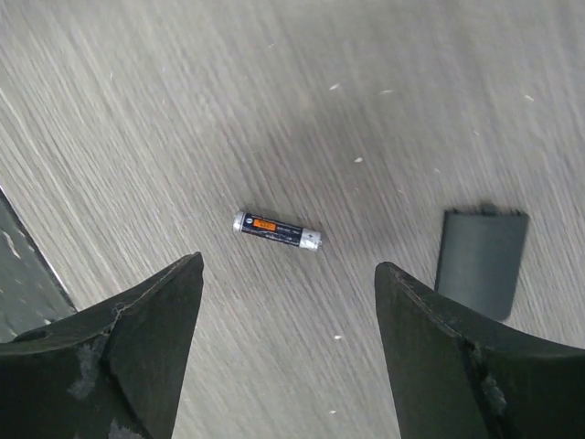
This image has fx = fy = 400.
As seen in the photo, which lies farther from the camera: point (73, 292) or point (122, 51)? Tell me briefly.
=> Of point (73, 292) and point (122, 51), the one with the larger depth is point (73, 292).
As seen in the photo, which lies farther from the camera: point (169, 358) or point (316, 81)? Tell me briefly.
=> Of point (169, 358) and point (316, 81), the one with the larger depth is point (316, 81).
As seen in the photo, which lies farther from the camera: point (477, 392) or point (491, 51)? Tell me briefly.
=> Of point (477, 392) and point (491, 51), the one with the larger depth is point (491, 51).
